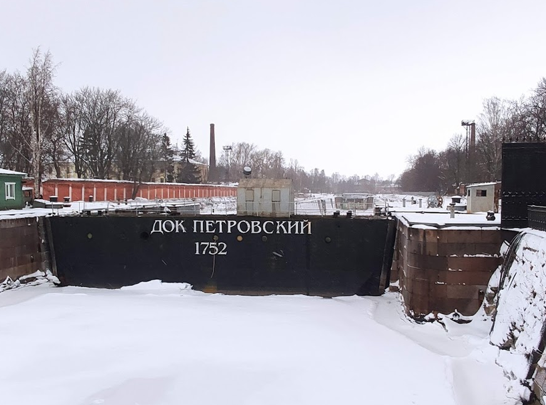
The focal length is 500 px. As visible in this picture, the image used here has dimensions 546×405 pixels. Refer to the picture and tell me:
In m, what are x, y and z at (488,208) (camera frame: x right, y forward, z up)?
(10.67, 25.03, -0.34)

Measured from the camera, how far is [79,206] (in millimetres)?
24704

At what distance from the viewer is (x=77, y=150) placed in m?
56.6

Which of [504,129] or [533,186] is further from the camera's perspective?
[504,129]

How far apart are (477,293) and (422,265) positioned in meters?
1.67

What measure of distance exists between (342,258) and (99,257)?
32.0 feet

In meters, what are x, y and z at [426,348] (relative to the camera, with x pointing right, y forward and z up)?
(3.86, 12.44, -3.70)

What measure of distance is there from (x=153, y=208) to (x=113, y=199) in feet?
70.6

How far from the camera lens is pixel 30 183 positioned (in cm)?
3824

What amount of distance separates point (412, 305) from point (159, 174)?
67.7m

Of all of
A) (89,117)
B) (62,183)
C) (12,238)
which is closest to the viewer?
(12,238)

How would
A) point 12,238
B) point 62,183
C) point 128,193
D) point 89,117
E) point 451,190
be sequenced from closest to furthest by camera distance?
point 12,238
point 62,183
point 128,193
point 89,117
point 451,190

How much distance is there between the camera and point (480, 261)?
46.6 feet

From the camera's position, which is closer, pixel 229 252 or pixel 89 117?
pixel 229 252

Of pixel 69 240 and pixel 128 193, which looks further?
pixel 128 193

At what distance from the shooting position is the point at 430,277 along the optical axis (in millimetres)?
14416

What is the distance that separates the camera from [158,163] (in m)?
71.7

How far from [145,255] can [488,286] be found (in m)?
12.4

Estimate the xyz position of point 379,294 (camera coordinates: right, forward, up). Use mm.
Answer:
(3993, 18696, -3486)

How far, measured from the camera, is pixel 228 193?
67.4 metres

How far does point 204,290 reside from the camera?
63.6 feet

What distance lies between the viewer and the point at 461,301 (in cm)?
1420

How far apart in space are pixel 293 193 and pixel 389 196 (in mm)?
46161
